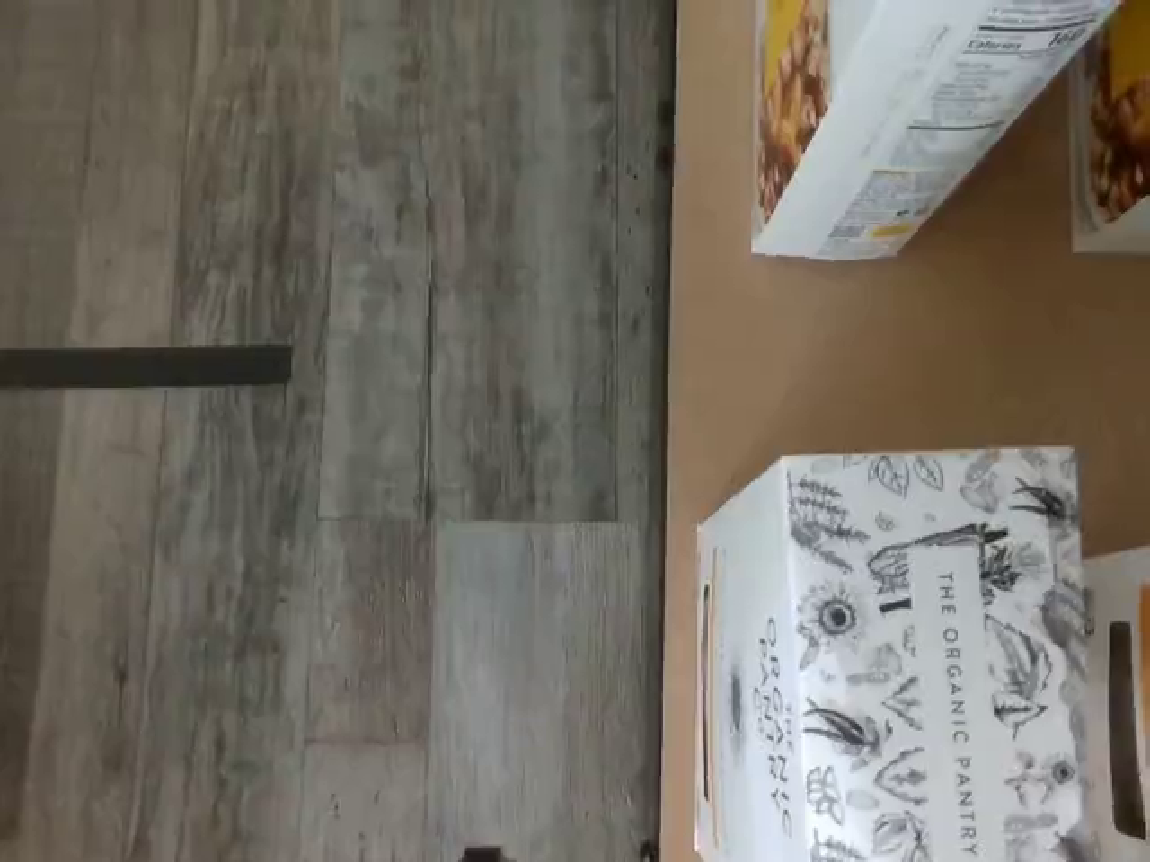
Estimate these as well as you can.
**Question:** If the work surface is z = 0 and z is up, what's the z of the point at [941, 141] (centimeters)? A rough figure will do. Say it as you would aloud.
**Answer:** Eleven centimetres.

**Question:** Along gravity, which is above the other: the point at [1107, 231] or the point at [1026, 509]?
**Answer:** The point at [1026, 509].

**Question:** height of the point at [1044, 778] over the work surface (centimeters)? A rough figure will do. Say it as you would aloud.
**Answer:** Nineteen centimetres.

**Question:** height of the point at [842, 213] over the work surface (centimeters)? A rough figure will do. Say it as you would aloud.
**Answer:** Five centimetres.

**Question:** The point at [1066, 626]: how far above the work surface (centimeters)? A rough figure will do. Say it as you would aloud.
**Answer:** Eighteen centimetres.

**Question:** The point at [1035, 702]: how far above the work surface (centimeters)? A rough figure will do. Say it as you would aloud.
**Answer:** Nineteen centimetres.

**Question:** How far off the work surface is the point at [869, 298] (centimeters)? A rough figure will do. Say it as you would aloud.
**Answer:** Zero centimetres.

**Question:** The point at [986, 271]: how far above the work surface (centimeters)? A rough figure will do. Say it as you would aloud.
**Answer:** Zero centimetres.

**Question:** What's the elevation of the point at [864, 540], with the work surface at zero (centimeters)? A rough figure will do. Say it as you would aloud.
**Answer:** Eighteen centimetres.

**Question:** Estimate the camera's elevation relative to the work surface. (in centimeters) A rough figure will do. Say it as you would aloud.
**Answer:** Forty-two centimetres.

